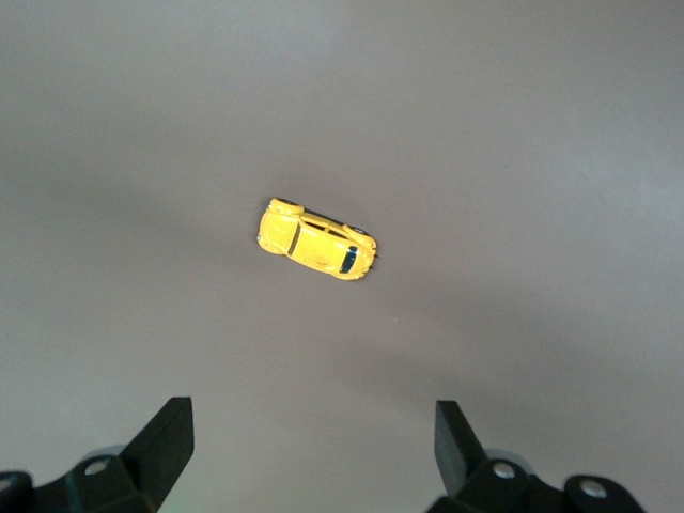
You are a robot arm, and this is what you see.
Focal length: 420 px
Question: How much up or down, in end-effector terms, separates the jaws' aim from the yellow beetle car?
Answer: up 4.6 cm

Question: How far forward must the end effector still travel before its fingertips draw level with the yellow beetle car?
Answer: about 19.6 cm

